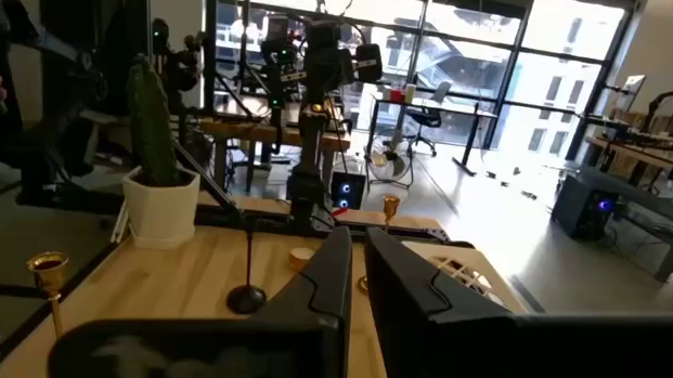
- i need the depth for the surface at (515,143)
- 4531 mm.
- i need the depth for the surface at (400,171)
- 3919 mm.
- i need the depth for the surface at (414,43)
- 4030 mm.
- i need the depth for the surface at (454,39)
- 4049 mm.
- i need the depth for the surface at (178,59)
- 1721 mm.
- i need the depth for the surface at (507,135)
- 4518 mm.
